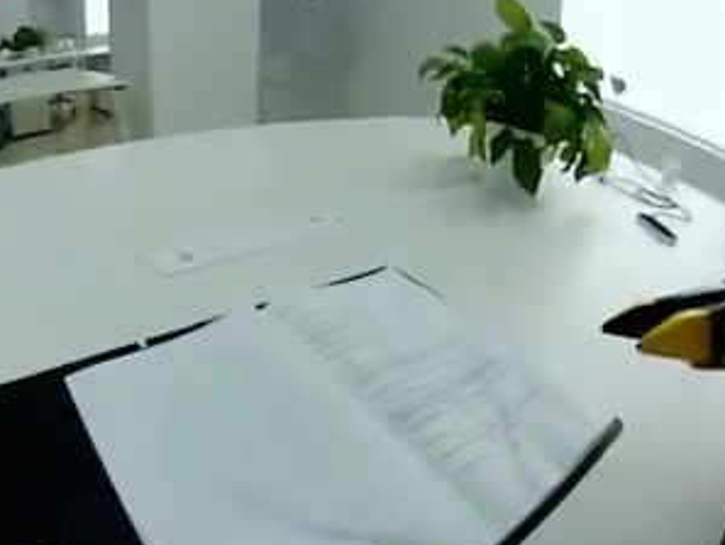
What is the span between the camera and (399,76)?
9.783ft

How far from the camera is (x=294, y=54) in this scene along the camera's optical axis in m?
3.471

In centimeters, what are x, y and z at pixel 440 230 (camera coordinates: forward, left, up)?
(74.7, -11.6, 6.1)

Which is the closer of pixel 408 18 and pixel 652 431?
pixel 652 431

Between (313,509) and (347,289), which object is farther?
(347,289)

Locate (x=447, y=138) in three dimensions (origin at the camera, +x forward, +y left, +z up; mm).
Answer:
(1396, -251, 370)

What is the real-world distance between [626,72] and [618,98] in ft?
0.481

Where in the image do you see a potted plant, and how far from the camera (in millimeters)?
(528, 103), 894 millimeters

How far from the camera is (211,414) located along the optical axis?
35.0 centimetres

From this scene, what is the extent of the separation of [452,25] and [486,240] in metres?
2.345

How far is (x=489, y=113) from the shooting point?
0.927 meters

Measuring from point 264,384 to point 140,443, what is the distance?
0.108 m

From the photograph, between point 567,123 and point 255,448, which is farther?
point 567,123

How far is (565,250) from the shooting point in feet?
2.534

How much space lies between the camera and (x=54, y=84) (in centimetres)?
211.3

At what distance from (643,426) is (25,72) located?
202.93 inches

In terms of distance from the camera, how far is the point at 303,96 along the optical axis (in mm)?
3540

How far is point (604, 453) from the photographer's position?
0.384m
